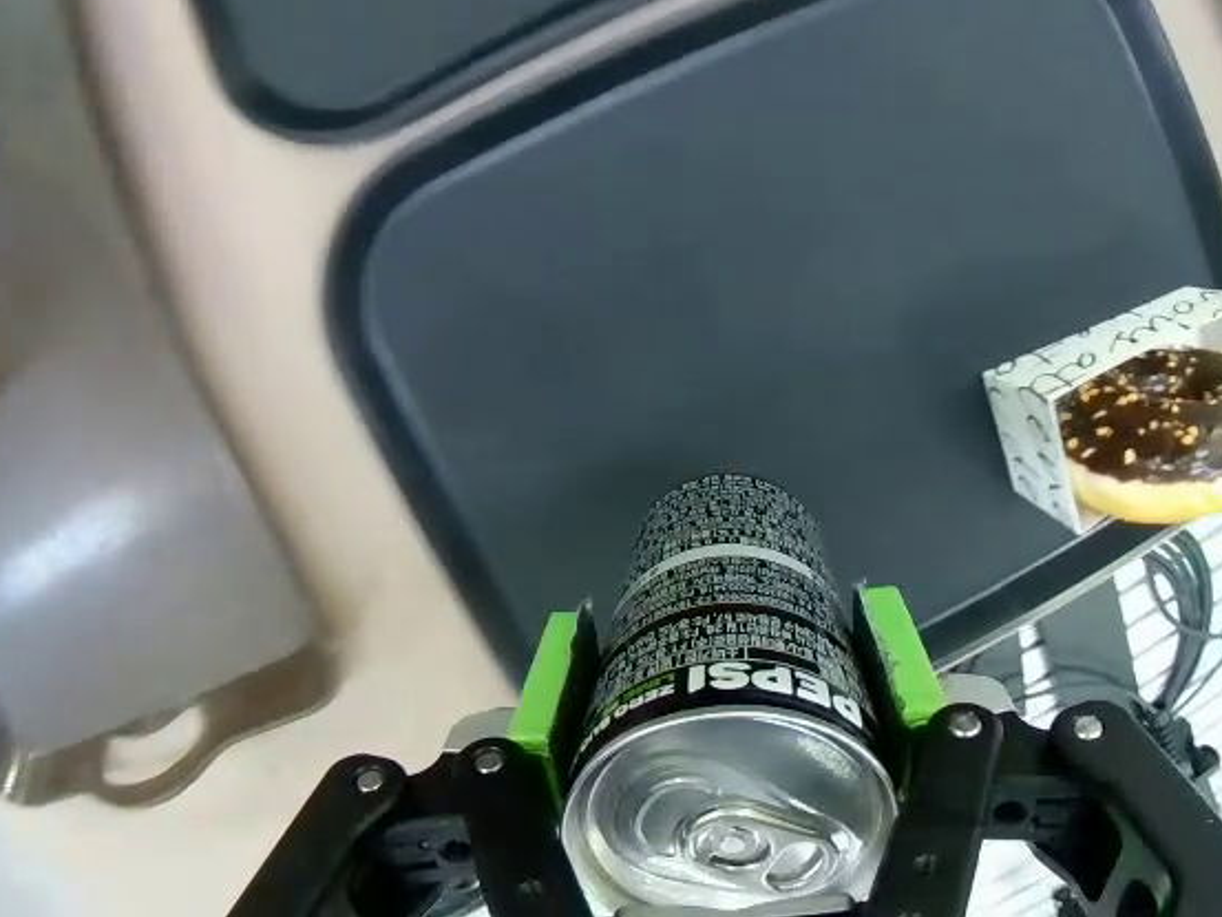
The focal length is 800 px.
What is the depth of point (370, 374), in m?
0.280
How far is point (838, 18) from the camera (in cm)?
26.8
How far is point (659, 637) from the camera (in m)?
0.117
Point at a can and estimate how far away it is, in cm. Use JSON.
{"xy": [732, 708], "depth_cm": 9.6}
